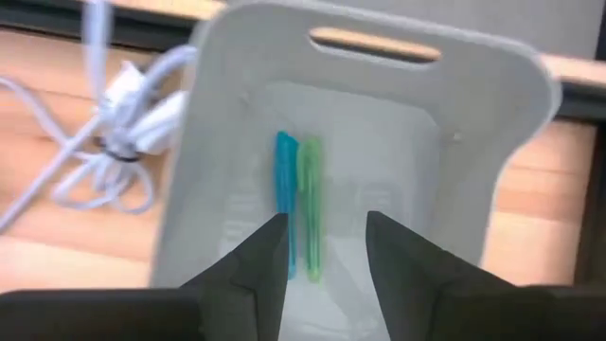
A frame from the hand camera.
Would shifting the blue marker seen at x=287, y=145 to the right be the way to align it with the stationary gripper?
yep
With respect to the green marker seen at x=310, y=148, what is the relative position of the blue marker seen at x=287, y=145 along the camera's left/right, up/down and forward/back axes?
left by 14 millimeters, up by 1 millimeter and back by 3 millimeters
